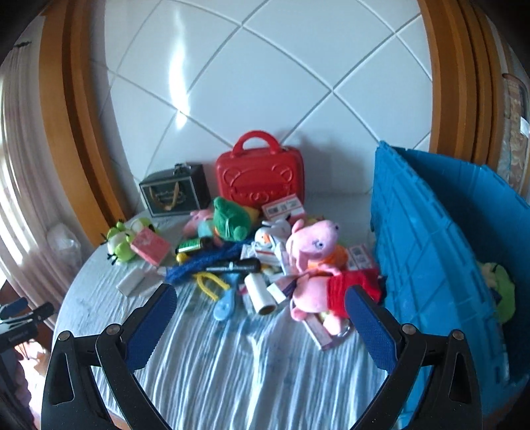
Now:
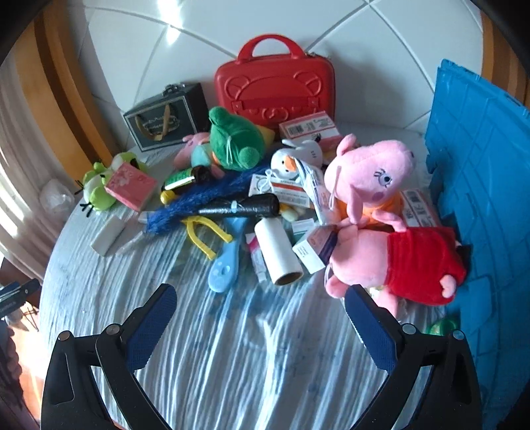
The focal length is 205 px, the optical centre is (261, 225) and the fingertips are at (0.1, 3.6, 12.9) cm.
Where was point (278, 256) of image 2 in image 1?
[259, 295]
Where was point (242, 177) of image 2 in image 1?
[236, 246]
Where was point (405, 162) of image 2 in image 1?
[330, 233]
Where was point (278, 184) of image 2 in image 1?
[259, 251]
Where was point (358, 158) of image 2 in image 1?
[303, 234]
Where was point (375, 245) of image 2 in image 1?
[319, 285]
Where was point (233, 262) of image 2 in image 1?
[230, 301]
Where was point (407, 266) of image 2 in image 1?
[340, 296]
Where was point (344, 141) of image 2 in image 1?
[296, 224]
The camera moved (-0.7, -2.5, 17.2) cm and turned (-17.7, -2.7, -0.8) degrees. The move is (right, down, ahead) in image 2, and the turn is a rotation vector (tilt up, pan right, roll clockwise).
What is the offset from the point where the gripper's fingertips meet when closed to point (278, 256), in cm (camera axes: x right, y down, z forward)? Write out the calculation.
In image 1: (259, 295)
Lens distortion: too large to triangulate
Estimated depth: about 28.2 cm
Right of the camera = (x - centre x) * depth / focal length = (278 - 261) * 28.2 / 205 = 2.3 cm
Down from the camera = (y - centre y) * depth / focal length = (256 - 225) * 28.2 / 205 = 4.3 cm
Offset = (right, down, depth) - fingertips = (2.3, 4.3, 28.2) - (0.1, 3.6, 12.9) = (2.2, 0.7, 15.3) cm
Would the fingertips close on that exact spot? no
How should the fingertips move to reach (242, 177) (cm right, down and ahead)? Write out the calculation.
In image 1: (236, 246)
Lens distortion: small
Corrected for the turn = (236, 246) rotated by (17.7, 2.7, 0.8) degrees = (246, 182)
Disparity in y = 182 - 177 = 5 px, too small to triangulate
Estimated depth: about 36.2 cm
Right of the camera: about -3.4 cm
Down from the camera: about -8.7 cm
Offset = (right, down, depth) - fingertips = (-3.4, -8.7, 36.2) - (0.1, 3.6, 12.9) = (-3.5, -12.3, 23.3) cm
Would the fingertips close on that exact spot? no
